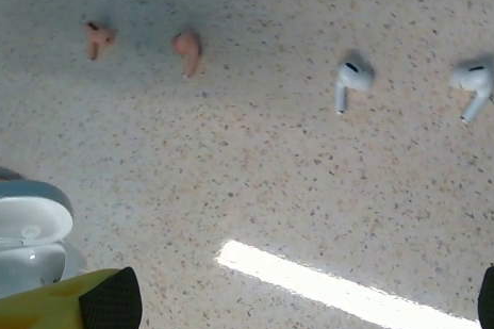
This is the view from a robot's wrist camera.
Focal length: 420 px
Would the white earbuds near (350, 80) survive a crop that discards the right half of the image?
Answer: no
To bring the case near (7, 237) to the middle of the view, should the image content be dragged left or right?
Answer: right
